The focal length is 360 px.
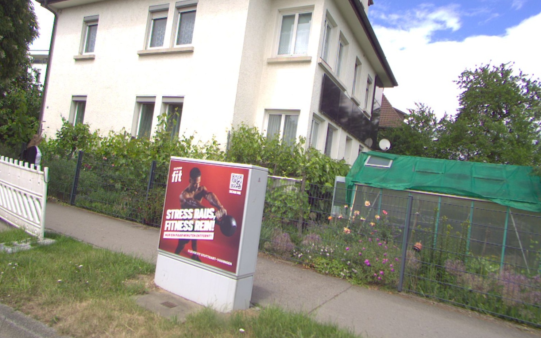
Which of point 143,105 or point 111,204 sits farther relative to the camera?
point 143,105

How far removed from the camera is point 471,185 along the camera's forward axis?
831 cm

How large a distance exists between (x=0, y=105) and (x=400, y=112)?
2940 cm

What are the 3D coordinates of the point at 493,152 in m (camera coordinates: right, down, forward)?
(11.06, -0.77, 18.48)

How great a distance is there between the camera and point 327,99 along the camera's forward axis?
11721mm

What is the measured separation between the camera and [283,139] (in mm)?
11302

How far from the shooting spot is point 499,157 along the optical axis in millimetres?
18327

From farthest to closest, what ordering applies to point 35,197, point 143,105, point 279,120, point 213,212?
1. point 143,105
2. point 279,120
3. point 35,197
4. point 213,212

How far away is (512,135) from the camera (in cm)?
1731

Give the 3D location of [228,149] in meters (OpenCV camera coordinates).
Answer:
(-1.20, -0.52, 10.16)

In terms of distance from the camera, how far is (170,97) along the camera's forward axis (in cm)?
1175

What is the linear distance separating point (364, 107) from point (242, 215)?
47.1 ft

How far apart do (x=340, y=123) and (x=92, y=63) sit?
9.80 meters

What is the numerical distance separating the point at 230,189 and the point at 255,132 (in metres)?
8.11

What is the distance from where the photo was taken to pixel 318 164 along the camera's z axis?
1089 cm

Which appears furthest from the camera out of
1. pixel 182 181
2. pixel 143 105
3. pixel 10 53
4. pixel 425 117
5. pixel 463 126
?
pixel 425 117

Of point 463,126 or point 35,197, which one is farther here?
point 463,126

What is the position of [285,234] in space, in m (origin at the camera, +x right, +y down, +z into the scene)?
(0.30, 1.26, 7.20)

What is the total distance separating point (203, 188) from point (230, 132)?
6659 mm

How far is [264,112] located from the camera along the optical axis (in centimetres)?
1155

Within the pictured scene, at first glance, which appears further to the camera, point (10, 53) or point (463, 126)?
point (463, 126)

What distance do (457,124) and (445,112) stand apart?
2.96 meters

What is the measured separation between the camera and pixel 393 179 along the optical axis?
29.2ft
